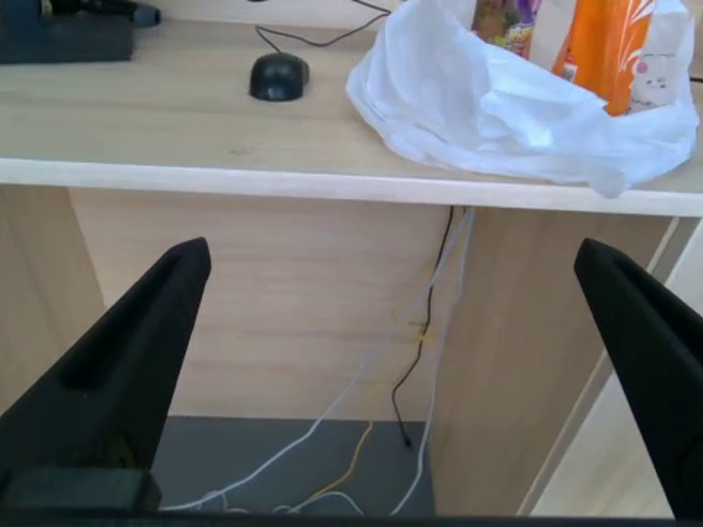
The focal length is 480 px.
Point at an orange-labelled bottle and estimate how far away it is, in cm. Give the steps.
Location: (598, 59)
Edge pixels: (566, 40), (637, 58)
Span in the image = sqrt((637 - 566)**2 + (58 - 40)**2) = 73 px
Physical span ~ 5.7 cm
Distance from the camera = focal length * physical span / span in the image = 480 * 5.7 / 73 = 37.5 cm
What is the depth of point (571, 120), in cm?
27.1
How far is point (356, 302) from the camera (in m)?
1.039
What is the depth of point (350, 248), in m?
0.953
